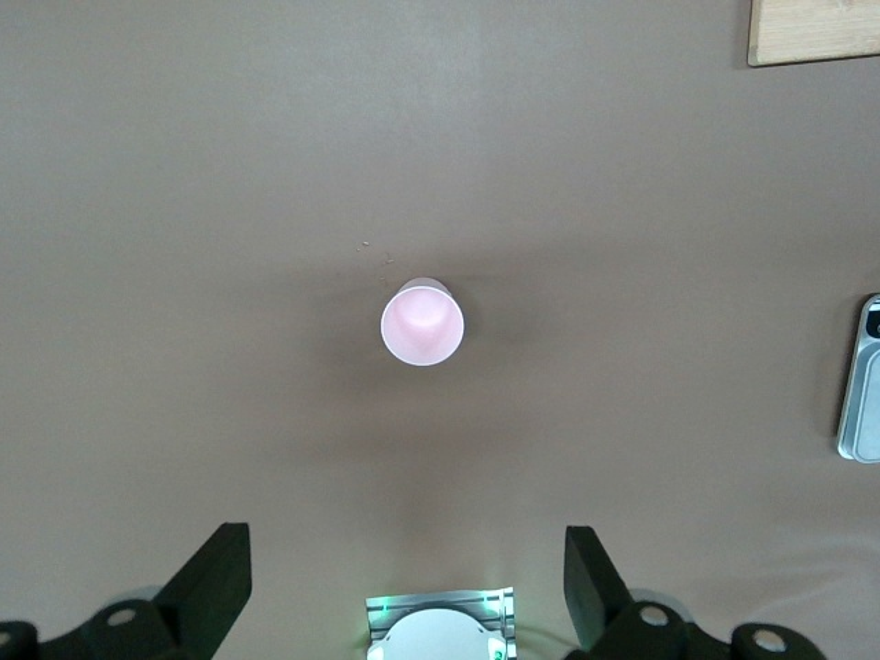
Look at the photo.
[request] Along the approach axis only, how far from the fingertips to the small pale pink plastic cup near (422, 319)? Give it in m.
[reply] roughly 0.378 m
